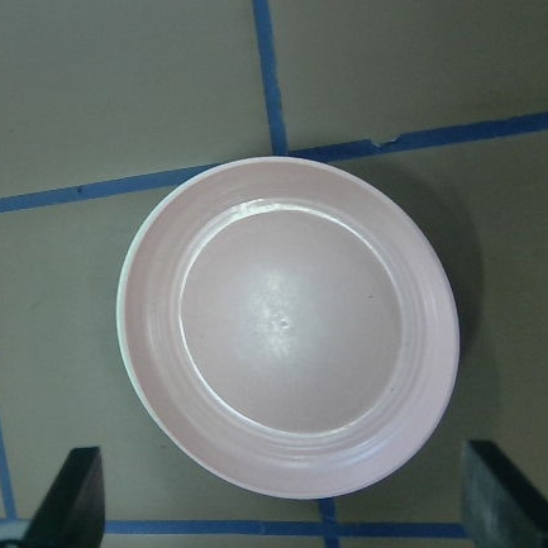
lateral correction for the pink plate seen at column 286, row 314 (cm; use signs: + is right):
2.0
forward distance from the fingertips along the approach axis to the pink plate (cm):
21.2
